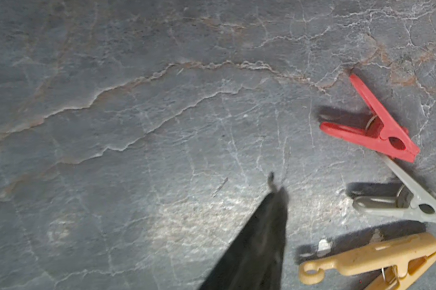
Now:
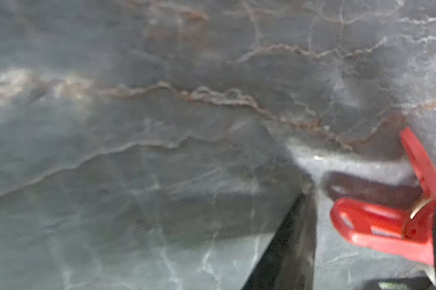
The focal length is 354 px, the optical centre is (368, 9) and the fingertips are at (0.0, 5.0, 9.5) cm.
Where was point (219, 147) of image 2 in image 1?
[256, 92]
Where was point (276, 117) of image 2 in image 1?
[281, 74]
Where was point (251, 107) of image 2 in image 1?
[269, 69]
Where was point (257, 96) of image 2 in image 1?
[271, 63]
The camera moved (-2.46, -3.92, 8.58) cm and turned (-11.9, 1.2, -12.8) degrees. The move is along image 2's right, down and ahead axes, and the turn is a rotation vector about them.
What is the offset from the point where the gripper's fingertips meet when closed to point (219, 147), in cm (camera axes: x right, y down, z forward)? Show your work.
Same point in image 1: (256, 92)
Lens distortion: small
Without the rotation = (256, 92) rotated by (11.9, -1.2, 12.8) degrees = (243, -9)
Parallax in y = -9 − 147 = -156 px
Pixels from centre = -9 − 9 = -18 px
Depth = (focal length × move down − pixels from centre × move ahead) / parallax = (354 × (-3.92) − (-18) × 8.58) / (-156) = (-1387.68 − (-154.44)) / (-156) = -1233.24 / (-156) = 7.9 cm
Right of the camera ≈ -3.4 cm
Down from the camera ≈ 2.9 cm
From the fingertips = (right, down, depth) − fingertips = (-3.4, 2.9, 7.9) − (0.0, 5.0, 9.5) = (-3.4, -2.1, -1.6) cm
Between the fingers? no
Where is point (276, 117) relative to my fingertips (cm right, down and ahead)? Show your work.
Same point in image 1: (281, 74)
Lens distortion: small
Without the rotation = (281, 74) rotated by (11.9, -1.2, 12.8) degrees = (270, -21)
Parallax in y = -21 − 117 = -138 px
Pixels from centre = -21 − 9 = -30 px
Depth = (focal length × move down − pixels from centre × move ahead) / parallax = (354 × (-3.92) − (-30) × 8.58) / (-138) = (-1387.68 − (-257.4)) / (-138) = -1130.28 / (-138) = 8.2 cm
Right of the camera = (x − centre x) × depth / focal length = (276 − 368) × 8.2 / 354 = -2.1 cm
Down from the camera = (y − centre y) × depth / focal length = (117 − 9) × 8.2 / 354 = 2.5 cm
From the fingertips = (right, down, depth) − fingertips = (-2.1, 2.5, 8.2) − (0.0, 5.0, 9.5) = (-2.1, -2.5, -1.3) cm
Between the fingers? no
